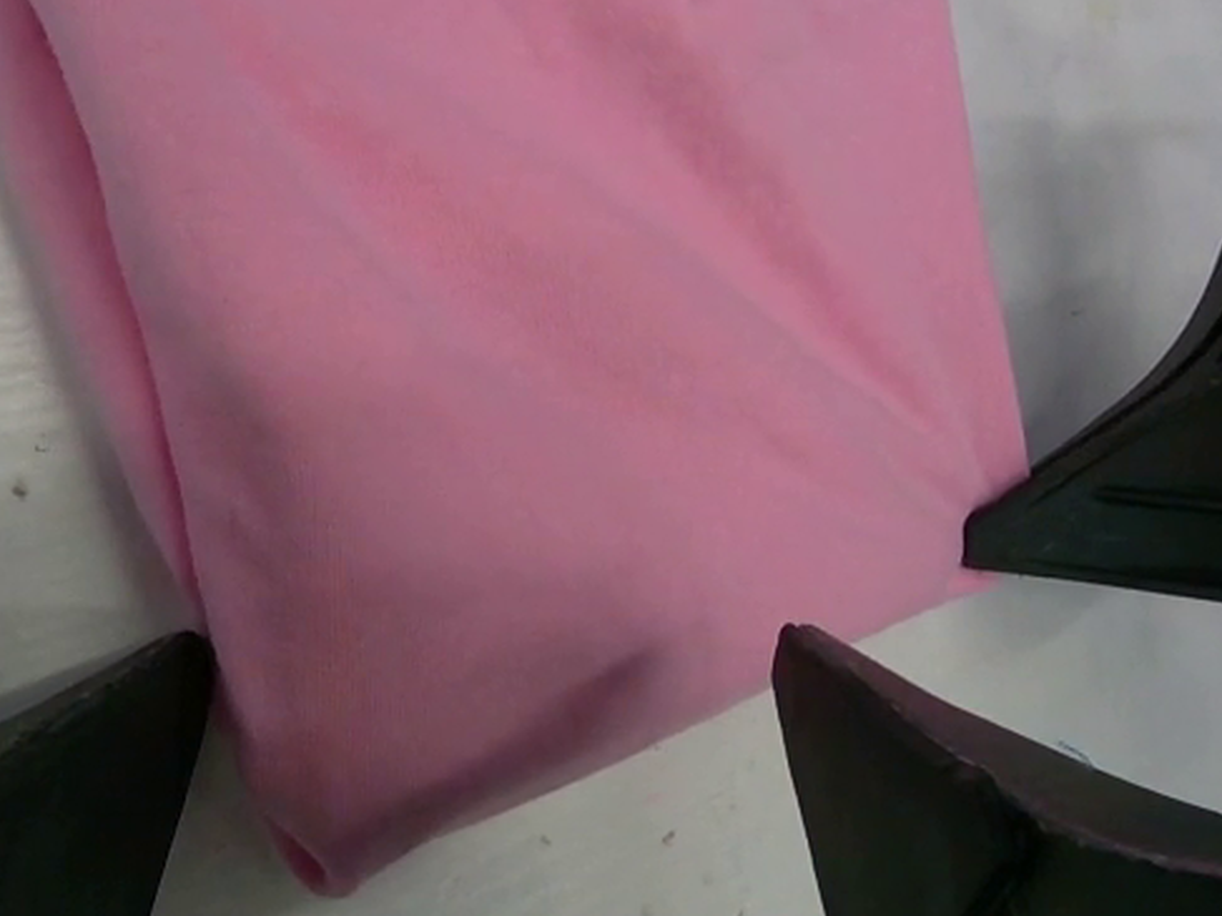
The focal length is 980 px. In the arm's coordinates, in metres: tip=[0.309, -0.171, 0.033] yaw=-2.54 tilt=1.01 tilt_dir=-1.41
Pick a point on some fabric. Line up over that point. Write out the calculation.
Fabric: at (508, 244)
Going straight down, the gripper lands at: (452, 638)
Offset right in the picture ≈ 0.013 m
Offset up in the picture ≈ 0.067 m
Picture right, in the arm's axes = (cos(yaw), sin(yaw)) = (cos(-2.54), sin(-2.54)) = (-0.824, -0.566)
Picture up, in the arm's axes = (-sin(yaw), cos(yaw)) = (0.566, -0.824)
Move = offset right × picture right + offset up × picture up = 0.013 × (-0.824, -0.566) + 0.067 × (0.566, -0.824) = (0.027, -0.063) m
Goal = tip + move = (0.309, -0.171) + (0.027, -0.063) = (0.336, -0.234) m
Distance to move = √(0.027² + (-0.063)²) = 0.069 m
Already lined up (within 0.02 m)? 0.069 ≥ 0.02, so no
